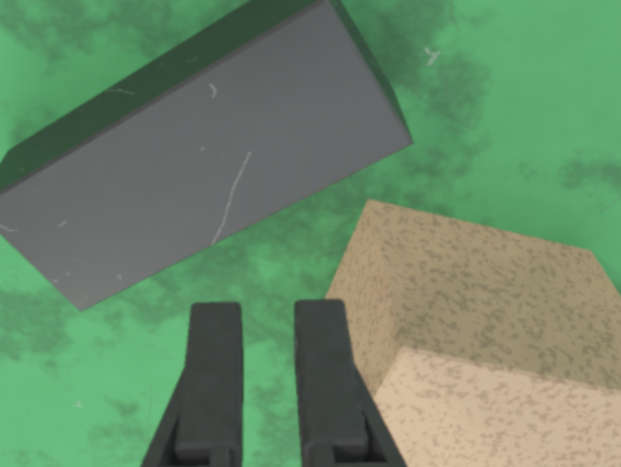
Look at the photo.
**Question:** For alignment with the box at (500, 357), how should the TCP move sideways and vertically in the tool frame?
A: left: 2.3 inches, then up: 1.9 inches
B: left: 2.3 inches, then down: 1.9 inches
C: right: 2.3 inches, then down: 1.9 inches
D: right: 2.3 inches, then up: 1.9 inches
**Answer:** C

**Question:** left/right distance from the fingertips to the block at (198, 143)
(in inches)
**Answer:** left: 0.6 inches

**Question:** distance gripper fingertips→the surface at (458, 252)?
A: 2.3 inches
B: 4.2 inches
**Answer:** B

**Question:** Forward distance along the tool axis, fingertips to the block at (198, 143)?
A: 2.6 inches
B: 3.8 inches
C: 1.7 inches
**Answer:** A

